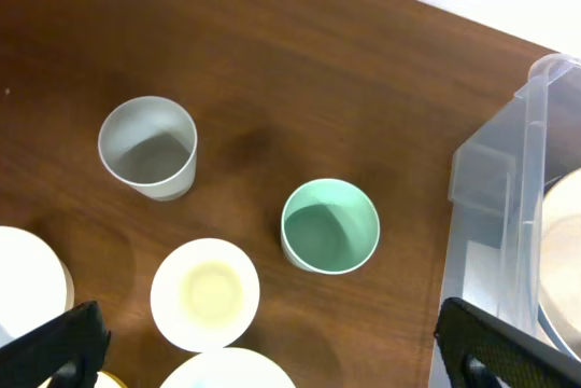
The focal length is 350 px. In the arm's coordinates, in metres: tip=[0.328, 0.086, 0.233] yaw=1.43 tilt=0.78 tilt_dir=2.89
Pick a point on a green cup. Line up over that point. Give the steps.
Green cup: pixel (330, 219)
Where the gripper would land: (249, 314)
Offset right in the picture ~ 0.080 m
Offset up in the picture ~ 0.089 m
Picture right, in the arm's axes = (cos(yaw), sin(yaw)) = (cos(1.43), sin(1.43)) = (0.140, 0.990)
Picture up, in the arm's axes = (-sin(yaw), cos(yaw)) = (-0.990, 0.140)
Move = offset right * picture right + offset up * picture up = 0.080 * (0.140, 0.990) + 0.089 * (-0.990, 0.140) = (-0.077, 0.092) m
New position = tip + move = (0.328, 0.086) + (-0.077, 0.092) = (0.251, 0.178) m
Length of the move = sqrt((-0.077)**2 + 0.092**2) = 0.120 m
Lined up before moving (within 0.02 m)? 0.120 >= 0.02, so no
